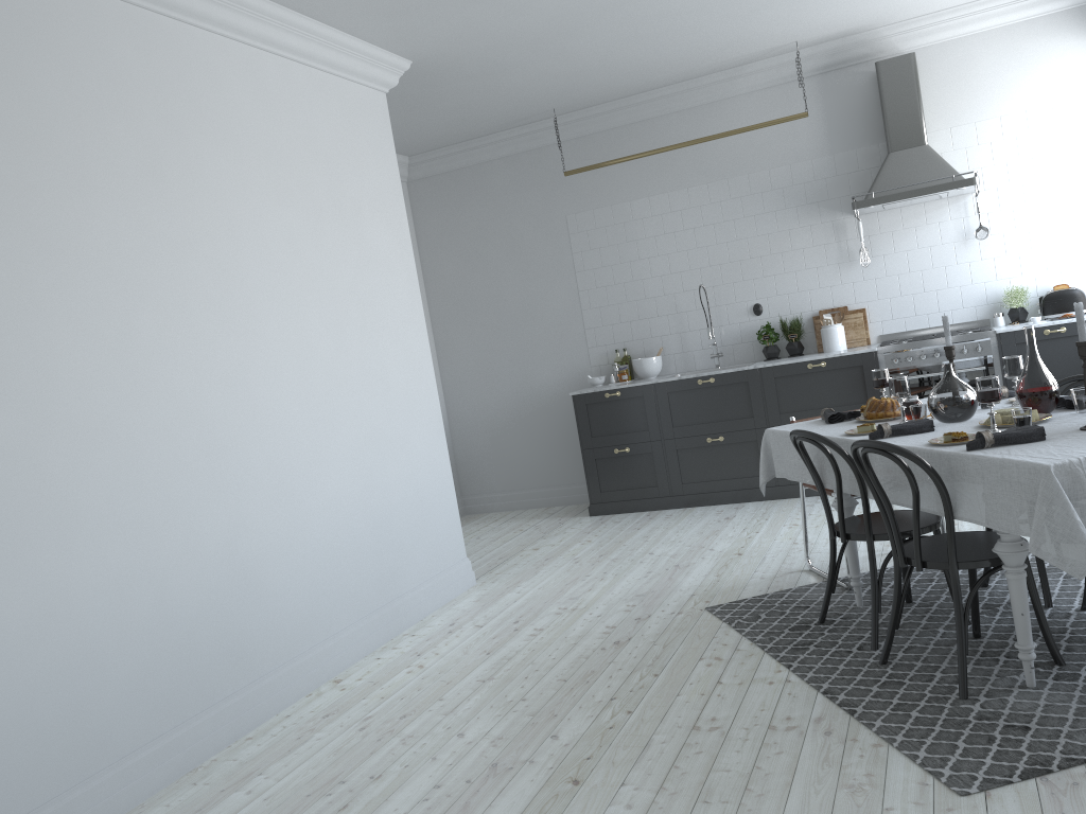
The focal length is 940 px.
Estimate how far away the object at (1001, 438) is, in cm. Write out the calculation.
Endpoints: (967, 442), (1045, 431)
True size ≈ 26.3 cm
Apparent size = √((1045 - 967)² + (442 - 431)²) = 79 px
Distance from the camera = focal length · true size / apparent size = 940 · 26.3 / 79 = 312.9 cm
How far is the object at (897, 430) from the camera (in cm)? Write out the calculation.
Endpoints: (869, 433), (934, 423)
True size ≈ 26.0 cm
Apparent size = √((934 - 869)² + (433 - 423)²) = 66 px
Distance from the camera = focal length · true size / apparent size = 940 · 26.0 / 66 = 370.3 cm
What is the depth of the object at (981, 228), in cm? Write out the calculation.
Endpoints: (977, 194), (977, 239)
True size ≈ 32.7 cm
Apparent size = 239 - 194 = 45 px
Distance from the camera = focal length · true size / apparent size = 940 · 32.7 / 45 = 683.1 cm
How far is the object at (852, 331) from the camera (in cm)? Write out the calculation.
Endpoints: (814, 331), (868, 323)
True size ≈ 42.3 cm
Apparent size = √((868 - 814)² + (331 - 323)²) = 55 px
Distance from the camera = focal length · true size / apparent size = 940 · 42.3 / 55 = 722.9 cm
